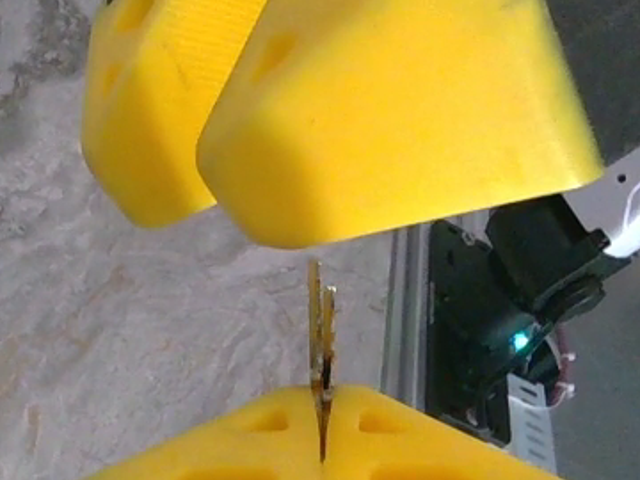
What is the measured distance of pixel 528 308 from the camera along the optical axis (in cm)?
48.2

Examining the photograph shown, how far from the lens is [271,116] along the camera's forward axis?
0.062m

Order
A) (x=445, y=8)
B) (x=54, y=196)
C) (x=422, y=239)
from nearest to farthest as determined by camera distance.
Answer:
(x=445, y=8), (x=54, y=196), (x=422, y=239)

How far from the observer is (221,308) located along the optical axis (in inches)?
17.72

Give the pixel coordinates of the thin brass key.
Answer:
(320, 328)

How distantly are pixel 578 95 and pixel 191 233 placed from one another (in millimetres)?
423

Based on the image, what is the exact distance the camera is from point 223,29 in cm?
9.3

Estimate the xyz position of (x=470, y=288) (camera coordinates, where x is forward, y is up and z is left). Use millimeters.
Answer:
(517, -35, -109)

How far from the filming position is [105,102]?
0.086m

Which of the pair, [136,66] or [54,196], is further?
[54,196]

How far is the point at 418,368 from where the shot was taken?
0.508m

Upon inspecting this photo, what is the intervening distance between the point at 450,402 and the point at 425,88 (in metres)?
0.469

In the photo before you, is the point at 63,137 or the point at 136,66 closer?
the point at 136,66

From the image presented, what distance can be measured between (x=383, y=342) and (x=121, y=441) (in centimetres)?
21.0

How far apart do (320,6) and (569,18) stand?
2.2 centimetres

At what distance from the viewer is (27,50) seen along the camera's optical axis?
47.8 cm

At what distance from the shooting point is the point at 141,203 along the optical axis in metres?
0.089

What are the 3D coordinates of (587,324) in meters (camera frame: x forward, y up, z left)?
(0.676, -0.078, -0.253)
